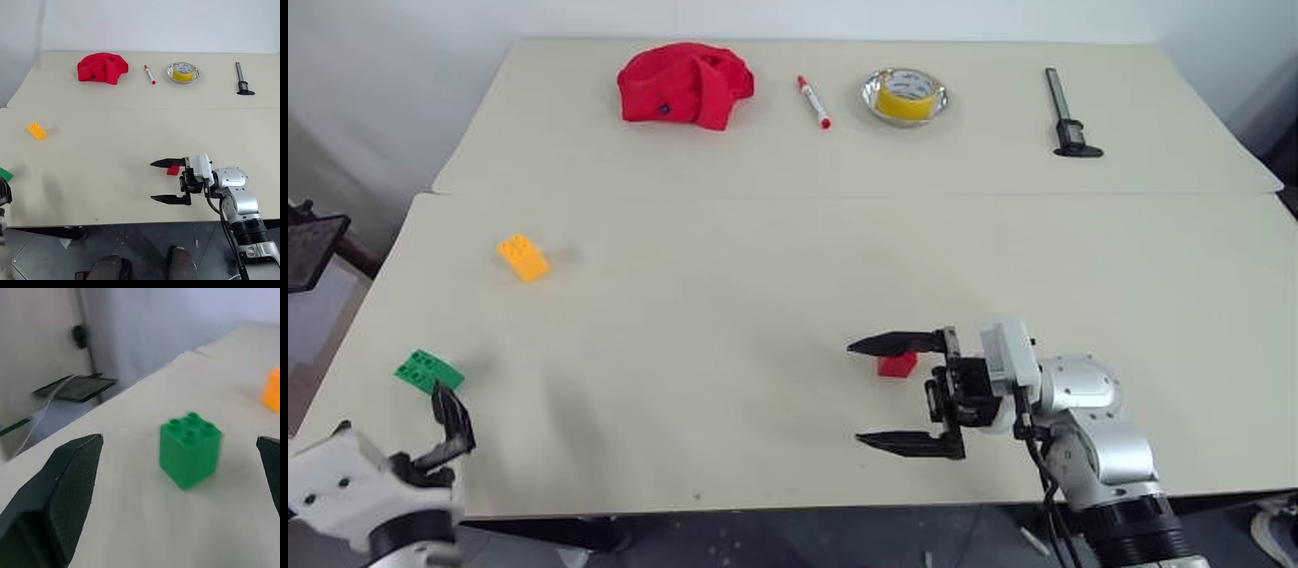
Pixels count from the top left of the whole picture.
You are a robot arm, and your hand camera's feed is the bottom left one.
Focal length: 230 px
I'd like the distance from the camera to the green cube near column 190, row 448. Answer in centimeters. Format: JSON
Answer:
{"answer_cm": 14.7}
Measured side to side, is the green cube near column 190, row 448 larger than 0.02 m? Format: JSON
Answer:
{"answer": true}
